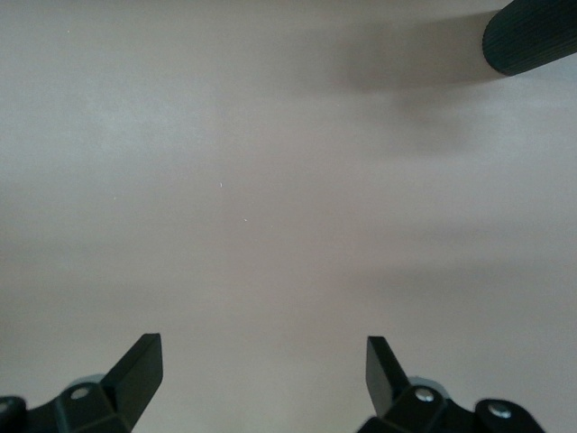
Is the black cylinder positioned to the left or right of the gripper in this frame? Format: JSON Answer: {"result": "right"}
Would a 40 cm advance of the TCP along its approach vector fall short of the black cylinder? Format: JSON Answer: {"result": false}
What's the vertical misalignment between the gripper heading and the black cylinder, seen in the wrist cam (centimeters)? Format: JSON Count up as positive. Answer: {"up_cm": 23.9}
